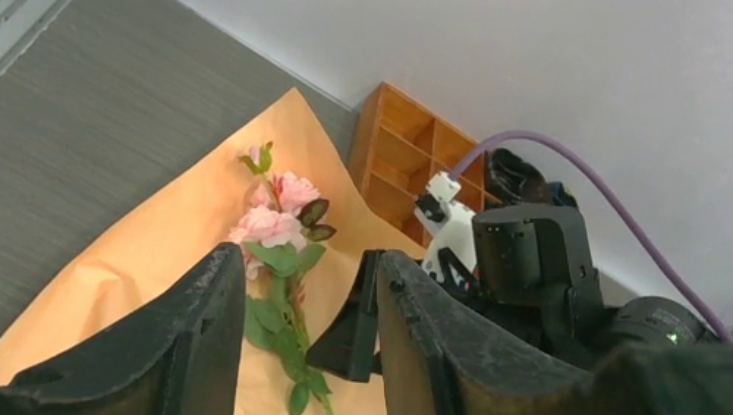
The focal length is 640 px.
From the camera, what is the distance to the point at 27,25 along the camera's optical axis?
609 millimetres

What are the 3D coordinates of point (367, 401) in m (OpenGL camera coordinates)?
(-0.001, -0.182, -0.604)

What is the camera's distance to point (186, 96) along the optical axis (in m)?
0.68

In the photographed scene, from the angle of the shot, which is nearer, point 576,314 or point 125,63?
point 576,314

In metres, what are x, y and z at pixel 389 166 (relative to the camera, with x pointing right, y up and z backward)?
(0.027, 0.052, -0.797)

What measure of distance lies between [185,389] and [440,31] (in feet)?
2.42

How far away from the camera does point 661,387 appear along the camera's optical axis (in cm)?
3.5

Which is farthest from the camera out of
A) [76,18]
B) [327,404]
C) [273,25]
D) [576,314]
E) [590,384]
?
[273,25]

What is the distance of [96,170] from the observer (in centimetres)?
56.1

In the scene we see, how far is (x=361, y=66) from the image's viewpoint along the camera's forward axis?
0.82 m

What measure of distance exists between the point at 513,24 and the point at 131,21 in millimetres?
443

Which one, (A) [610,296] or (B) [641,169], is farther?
(A) [610,296]

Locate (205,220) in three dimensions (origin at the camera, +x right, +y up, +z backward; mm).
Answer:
(-154, -12, -596)

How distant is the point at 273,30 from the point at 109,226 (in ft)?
1.21

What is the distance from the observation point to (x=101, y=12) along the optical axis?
0.67 meters

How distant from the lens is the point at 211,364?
102 millimetres

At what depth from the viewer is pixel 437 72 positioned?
81.5 cm

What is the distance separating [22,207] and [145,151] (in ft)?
0.44

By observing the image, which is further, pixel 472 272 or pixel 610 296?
pixel 610 296

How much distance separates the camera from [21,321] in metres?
0.45

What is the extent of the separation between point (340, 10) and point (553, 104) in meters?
0.30

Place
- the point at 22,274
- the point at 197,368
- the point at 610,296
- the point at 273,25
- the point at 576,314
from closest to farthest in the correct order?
the point at 197,368 < the point at 576,314 < the point at 22,274 < the point at 273,25 < the point at 610,296

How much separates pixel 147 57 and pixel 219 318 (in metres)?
0.63
